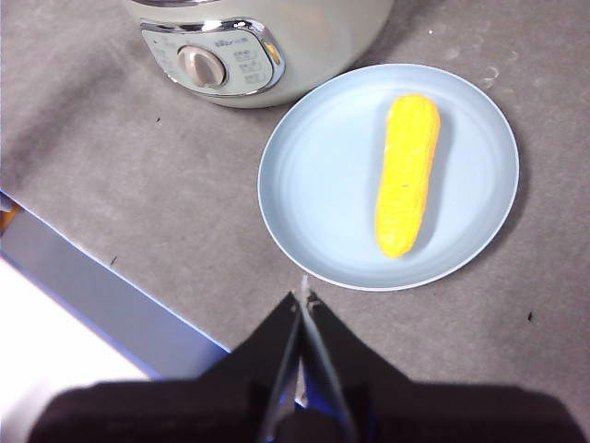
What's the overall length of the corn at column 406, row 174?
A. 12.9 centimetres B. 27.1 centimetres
A. 12.9 centimetres
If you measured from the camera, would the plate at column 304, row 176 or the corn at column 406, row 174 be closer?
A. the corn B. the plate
A. the corn
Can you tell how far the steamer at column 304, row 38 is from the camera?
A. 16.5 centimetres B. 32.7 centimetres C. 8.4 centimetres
B. 32.7 centimetres
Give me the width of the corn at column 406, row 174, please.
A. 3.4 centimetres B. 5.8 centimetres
A. 3.4 centimetres
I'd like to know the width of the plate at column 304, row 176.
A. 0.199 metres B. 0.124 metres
A. 0.199 metres
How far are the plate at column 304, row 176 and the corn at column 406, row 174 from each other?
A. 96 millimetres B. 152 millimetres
A. 96 millimetres
